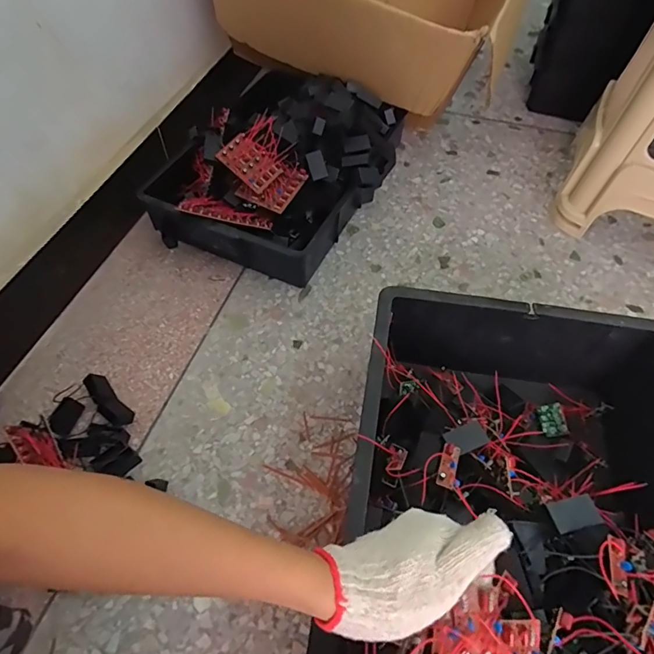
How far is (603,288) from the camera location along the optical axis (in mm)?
822

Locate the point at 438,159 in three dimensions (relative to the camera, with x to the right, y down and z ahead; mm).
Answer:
(254, -381, 1031)

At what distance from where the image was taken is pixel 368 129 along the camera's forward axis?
2.842ft

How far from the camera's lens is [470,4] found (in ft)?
3.697

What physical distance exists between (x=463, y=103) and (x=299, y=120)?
1.836 ft

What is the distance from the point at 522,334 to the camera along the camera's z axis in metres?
0.602

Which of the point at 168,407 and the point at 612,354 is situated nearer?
the point at 612,354

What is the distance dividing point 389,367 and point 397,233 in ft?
1.400

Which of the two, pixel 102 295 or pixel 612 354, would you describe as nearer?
pixel 612 354

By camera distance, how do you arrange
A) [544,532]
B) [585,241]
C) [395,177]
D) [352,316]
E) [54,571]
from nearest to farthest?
[54,571] → [544,532] → [352,316] → [585,241] → [395,177]

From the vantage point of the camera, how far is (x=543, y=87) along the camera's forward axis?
1102 millimetres

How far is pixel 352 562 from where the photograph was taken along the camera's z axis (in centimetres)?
30.3

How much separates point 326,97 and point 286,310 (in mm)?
395

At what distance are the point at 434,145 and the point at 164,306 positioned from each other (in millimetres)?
714

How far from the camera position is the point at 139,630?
523 millimetres

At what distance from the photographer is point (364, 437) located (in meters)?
0.470

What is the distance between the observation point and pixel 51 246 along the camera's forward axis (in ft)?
2.371

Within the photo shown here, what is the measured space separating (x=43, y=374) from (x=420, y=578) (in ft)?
2.153

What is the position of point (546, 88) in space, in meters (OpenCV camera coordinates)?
(0.530, -0.578, 1.097)

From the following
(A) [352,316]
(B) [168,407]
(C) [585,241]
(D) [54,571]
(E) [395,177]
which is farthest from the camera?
(E) [395,177]

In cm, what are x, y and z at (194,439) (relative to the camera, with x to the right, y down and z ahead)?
(-19.1, 16.1, 65.2)

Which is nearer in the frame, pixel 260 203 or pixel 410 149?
pixel 260 203

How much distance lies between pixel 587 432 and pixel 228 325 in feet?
1.858
